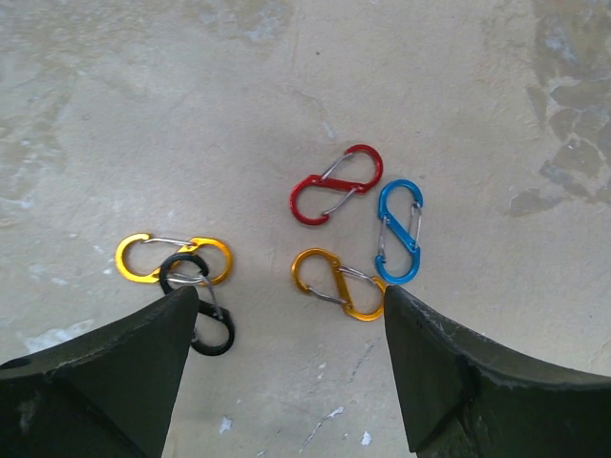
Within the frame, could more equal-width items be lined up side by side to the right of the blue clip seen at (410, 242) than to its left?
No

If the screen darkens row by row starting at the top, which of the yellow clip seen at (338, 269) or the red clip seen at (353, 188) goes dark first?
The red clip

